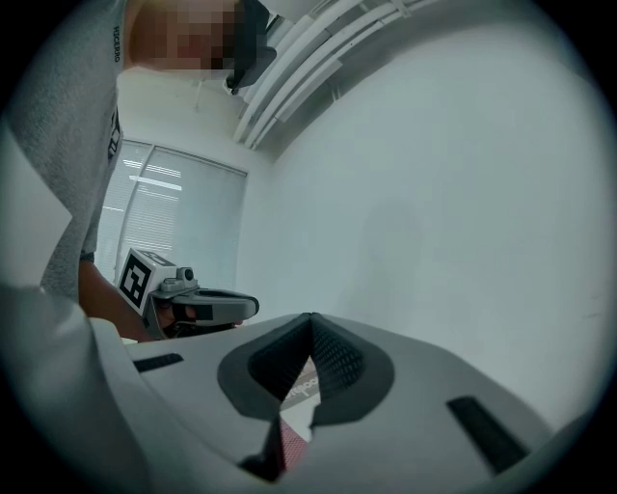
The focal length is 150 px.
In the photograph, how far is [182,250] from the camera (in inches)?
40.57

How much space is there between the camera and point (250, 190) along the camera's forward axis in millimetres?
1447

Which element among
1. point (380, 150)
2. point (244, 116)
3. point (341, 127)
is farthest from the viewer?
point (244, 116)

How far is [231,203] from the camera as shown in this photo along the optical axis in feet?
4.371

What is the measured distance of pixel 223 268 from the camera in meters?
1.235

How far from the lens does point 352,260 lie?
655 millimetres

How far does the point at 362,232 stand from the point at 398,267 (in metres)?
0.224

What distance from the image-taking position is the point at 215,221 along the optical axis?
1.228 m

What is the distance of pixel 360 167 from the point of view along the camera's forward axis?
681mm

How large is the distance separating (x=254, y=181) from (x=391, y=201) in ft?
4.663

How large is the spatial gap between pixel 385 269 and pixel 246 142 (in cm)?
182.1

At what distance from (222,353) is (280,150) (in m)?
1.891

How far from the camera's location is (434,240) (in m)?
0.412

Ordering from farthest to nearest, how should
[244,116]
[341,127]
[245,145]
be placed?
[245,145], [244,116], [341,127]

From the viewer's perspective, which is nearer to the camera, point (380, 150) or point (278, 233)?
point (380, 150)

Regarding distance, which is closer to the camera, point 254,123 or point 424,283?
point 424,283

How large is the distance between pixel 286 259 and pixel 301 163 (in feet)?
2.556

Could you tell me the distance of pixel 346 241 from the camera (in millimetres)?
694

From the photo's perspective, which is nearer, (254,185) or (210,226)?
(210,226)

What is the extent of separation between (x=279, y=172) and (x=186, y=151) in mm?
960

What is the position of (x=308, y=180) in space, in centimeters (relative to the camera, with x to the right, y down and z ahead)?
(-0.7, -44.6, 100.2)

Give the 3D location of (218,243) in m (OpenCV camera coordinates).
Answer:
(-0.845, 0.008, 1.231)

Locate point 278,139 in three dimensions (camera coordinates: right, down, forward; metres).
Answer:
(-0.409, -1.369, 1.673)
